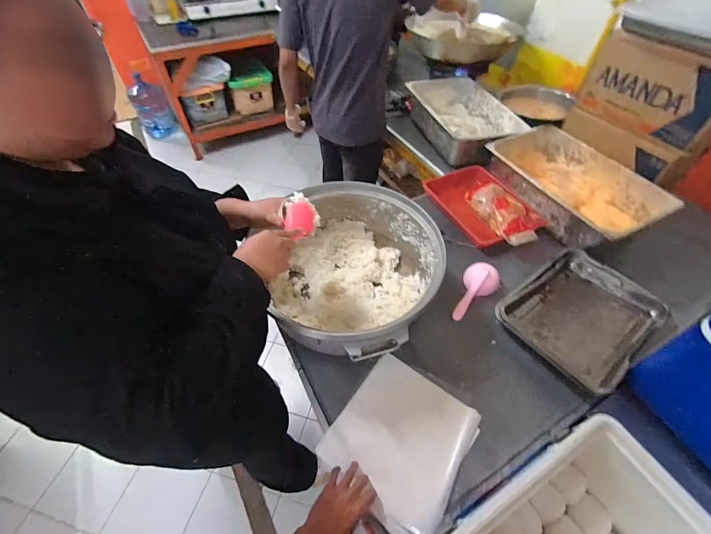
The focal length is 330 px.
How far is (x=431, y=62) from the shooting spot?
1609 mm

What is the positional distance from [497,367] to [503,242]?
41.2 centimetres

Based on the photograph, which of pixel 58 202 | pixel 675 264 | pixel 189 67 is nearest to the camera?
pixel 58 202

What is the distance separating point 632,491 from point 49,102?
3.597 ft

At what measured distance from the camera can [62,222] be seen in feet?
1.579

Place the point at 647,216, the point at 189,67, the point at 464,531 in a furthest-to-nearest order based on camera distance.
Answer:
1. the point at 189,67
2. the point at 647,216
3. the point at 464,531

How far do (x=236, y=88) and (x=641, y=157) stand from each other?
2.429 metres

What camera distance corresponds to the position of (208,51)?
7.051 feet

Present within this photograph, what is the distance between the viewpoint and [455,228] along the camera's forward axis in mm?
1086

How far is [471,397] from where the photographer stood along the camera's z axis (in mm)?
776

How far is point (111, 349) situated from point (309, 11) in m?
1.176

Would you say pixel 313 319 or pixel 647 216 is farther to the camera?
pixel 647 216

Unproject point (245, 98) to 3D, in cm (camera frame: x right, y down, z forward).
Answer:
(-83.2, -127.1, 249.0)

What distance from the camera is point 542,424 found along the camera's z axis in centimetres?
72.1

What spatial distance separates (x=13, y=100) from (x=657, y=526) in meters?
1.145

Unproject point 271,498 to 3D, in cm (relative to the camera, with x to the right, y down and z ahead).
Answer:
(-32.4, 89.1, 127.1)

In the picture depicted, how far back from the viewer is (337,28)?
1120 millimetres

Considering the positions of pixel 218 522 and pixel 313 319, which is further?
pixel 218 522

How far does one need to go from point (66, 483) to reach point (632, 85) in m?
2.439

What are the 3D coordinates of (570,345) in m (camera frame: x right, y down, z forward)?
(0.525, 0.193, 0.807)

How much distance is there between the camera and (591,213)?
1.164 meters

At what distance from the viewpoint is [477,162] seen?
121.7 cm

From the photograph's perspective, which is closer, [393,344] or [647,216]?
[393,344]
